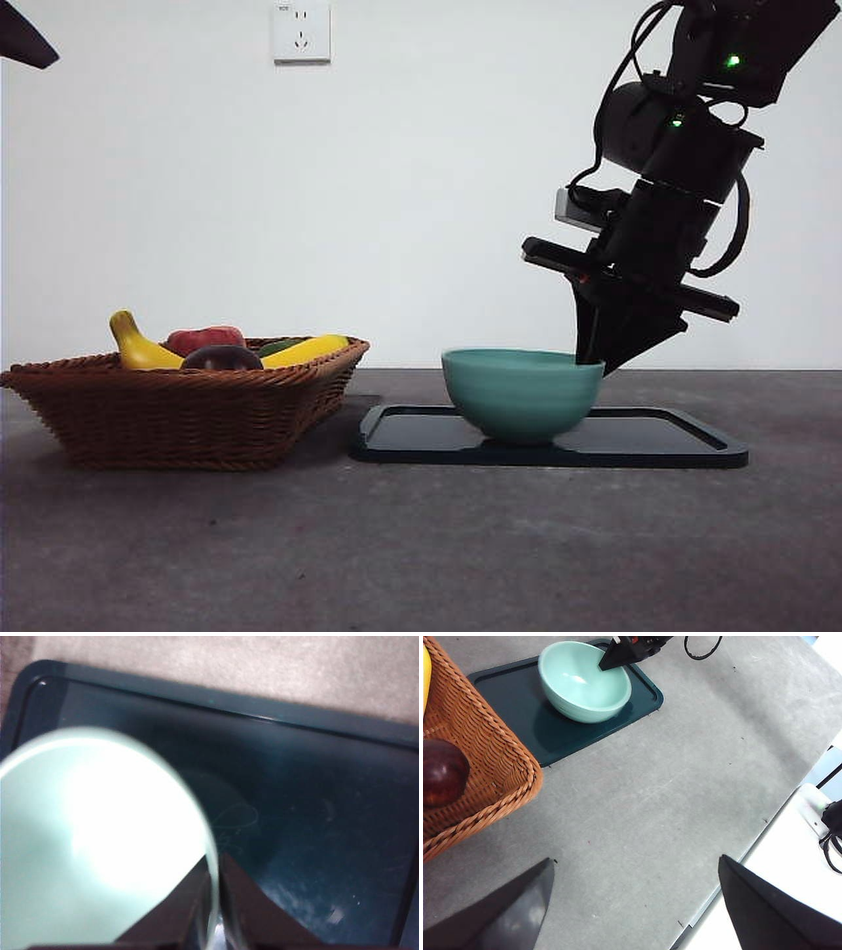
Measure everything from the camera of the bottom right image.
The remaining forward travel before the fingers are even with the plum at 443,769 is 15.6 centimetres.
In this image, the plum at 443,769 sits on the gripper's left.
